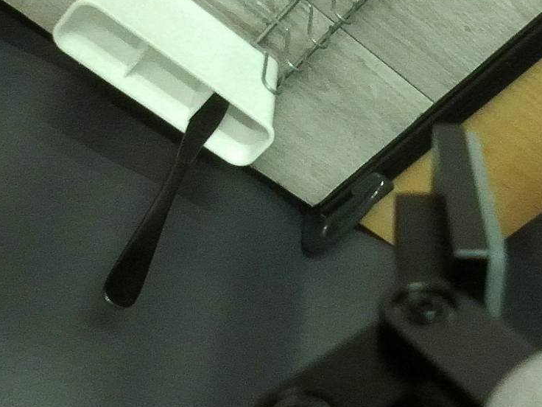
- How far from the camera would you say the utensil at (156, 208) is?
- 20.2 in
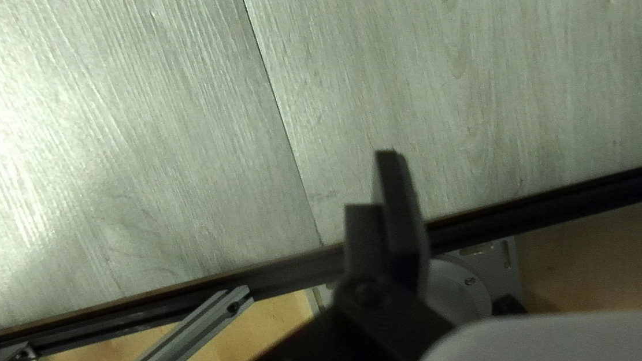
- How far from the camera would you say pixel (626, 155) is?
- 19.7 in
